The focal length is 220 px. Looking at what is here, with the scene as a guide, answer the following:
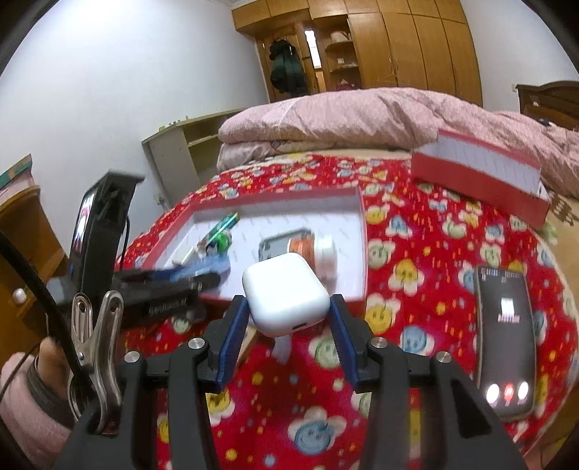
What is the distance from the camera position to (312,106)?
0.758 m

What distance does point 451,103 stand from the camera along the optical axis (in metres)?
0.512

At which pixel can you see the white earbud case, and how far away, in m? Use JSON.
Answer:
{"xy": [285, 293], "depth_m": 0.112}

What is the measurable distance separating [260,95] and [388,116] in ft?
9.337

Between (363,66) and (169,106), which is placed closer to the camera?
(169,106)

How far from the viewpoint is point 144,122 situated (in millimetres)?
1227

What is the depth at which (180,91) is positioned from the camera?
1.478 meters

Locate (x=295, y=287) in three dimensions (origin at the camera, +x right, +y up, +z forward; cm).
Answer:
(0.3, -2.7, 11.6)

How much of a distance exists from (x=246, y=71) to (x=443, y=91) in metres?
2.550

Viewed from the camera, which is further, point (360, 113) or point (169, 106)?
point (169, 106)

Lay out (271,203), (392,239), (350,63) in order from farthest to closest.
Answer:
1. (350,63)
2. (271,203)
3. (392,239)

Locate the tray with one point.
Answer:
[359,250]

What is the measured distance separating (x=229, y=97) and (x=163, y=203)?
1518 mm

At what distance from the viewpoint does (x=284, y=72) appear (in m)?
2.426

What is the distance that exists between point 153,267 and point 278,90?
3514mm

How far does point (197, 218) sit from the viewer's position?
0.372 metres

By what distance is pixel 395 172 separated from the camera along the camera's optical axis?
412 millimetres

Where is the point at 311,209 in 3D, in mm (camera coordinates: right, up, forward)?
(31, 36, 316)

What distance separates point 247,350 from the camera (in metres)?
0.173
